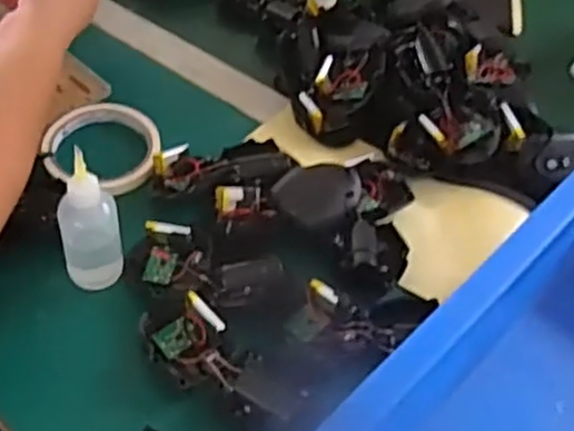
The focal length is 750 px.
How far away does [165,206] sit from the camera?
538 millimetres

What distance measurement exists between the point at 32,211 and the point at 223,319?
0.530ft

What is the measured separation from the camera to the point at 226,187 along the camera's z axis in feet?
1.756

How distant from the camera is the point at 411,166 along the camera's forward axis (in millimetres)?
572

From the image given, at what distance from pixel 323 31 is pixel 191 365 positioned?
0.315 metres

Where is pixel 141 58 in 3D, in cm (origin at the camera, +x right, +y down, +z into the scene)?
(-13.5, -14.4, 67.1)

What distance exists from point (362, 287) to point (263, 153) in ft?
0.432

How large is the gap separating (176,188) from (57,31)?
14.4 cm

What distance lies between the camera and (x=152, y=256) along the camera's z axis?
19.91 inches

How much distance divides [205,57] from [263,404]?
0.338 metres

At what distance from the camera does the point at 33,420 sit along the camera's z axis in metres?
0.438

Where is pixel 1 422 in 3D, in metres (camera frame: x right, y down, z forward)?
(-0.171, 0.123, 0.440)

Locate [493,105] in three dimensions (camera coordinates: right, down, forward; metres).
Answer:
(0.148, -0.084, 0.593)

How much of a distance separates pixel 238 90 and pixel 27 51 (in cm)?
21.0

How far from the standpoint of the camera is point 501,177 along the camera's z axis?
576 millimetres

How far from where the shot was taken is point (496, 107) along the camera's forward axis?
59.1cm

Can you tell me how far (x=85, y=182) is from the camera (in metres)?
0.447

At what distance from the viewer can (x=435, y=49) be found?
24.03 inches
